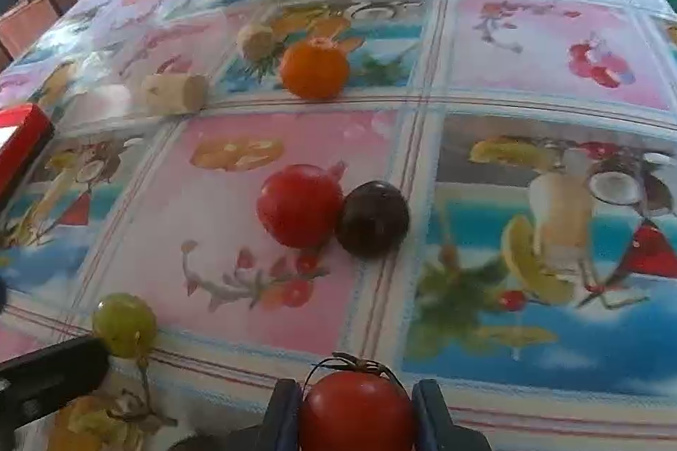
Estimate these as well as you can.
### Can I get the width of the dark plum? In cm, please. Format: JSON
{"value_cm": 2.4}

### Depth reading at the red tomato? In cm, please. Format: JSON
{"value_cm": 10.3}

### The dark plum or the orange: which one is farther away from the camera? Format: JSON
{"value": "orange"}

